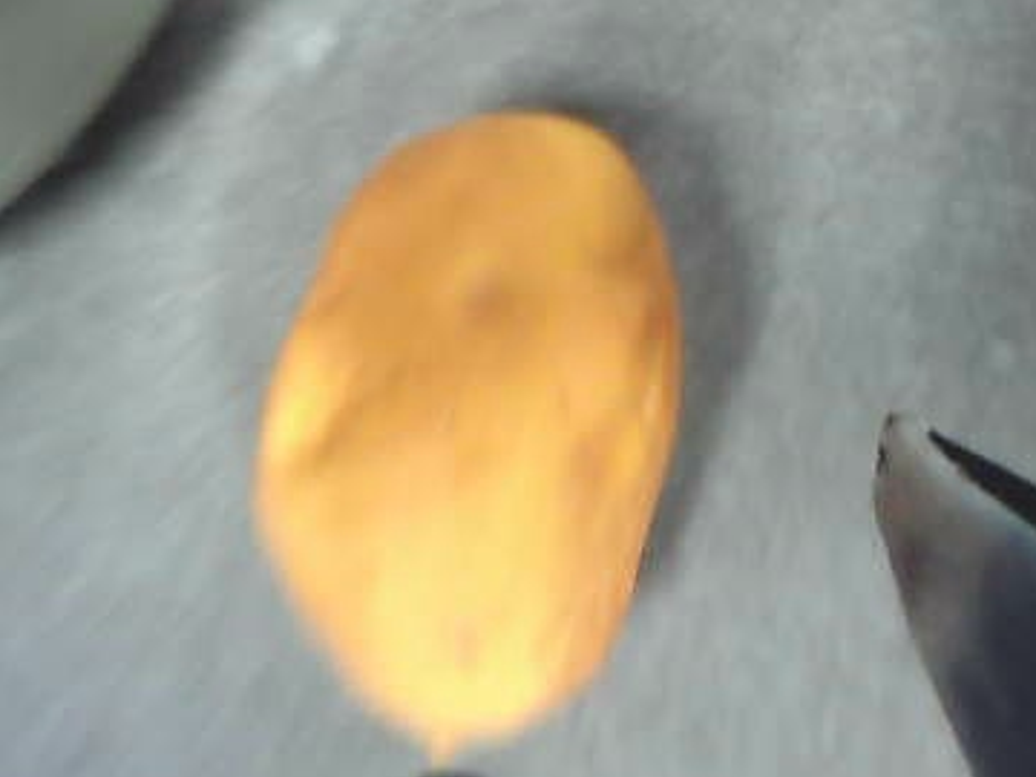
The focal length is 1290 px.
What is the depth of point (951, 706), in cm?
11.9
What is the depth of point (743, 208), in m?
0.234
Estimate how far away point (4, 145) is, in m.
0.219
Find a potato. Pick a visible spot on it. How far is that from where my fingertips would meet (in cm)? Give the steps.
Where the fingertips would meet: at (430, 447), depth ≈ 13.4 cm
Potato: at (470, 424), depth ≈ 17.8 cm
Forward = object depth - fingertip depth = 17.8 - 13.4 = 4.4 cm
Right of the fingertips ≈ 0.5 cm
Down from the fingertips ≈ 0.5 cm
Straight-line distance = sqrt(forward^2 + right^2 + down^2) = sqrt(4.4^2 + 0.5^2 + 0.5^2) = 4.5 cm
